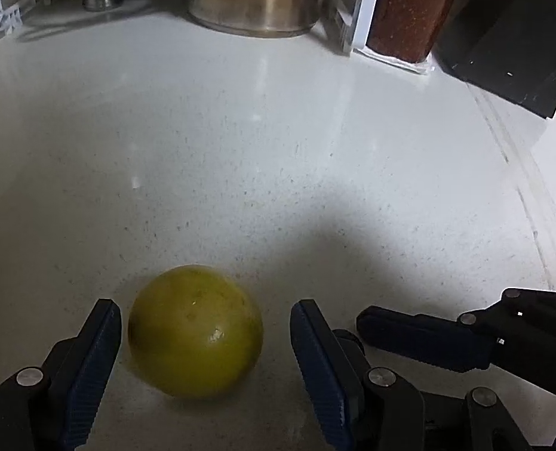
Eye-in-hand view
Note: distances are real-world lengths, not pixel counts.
Query: How far are the point at (37, 81) and the point at (206, 93) from each other?
Result: roughly 147 mm
Query: How far do you reckon the point at (379, 189) is from the point at (36, 371)?
Result: roughly 202 mm
Query: what depth is the point at (37, 81) at
Result: roughly 239 mm
Query: How far is the point at (206, 93) from where the picture was taken?
Result: roughly 255 mm
Query: Checking: how far is the point at (421, 219) from my camera right now?
Result: roughly 212 mm
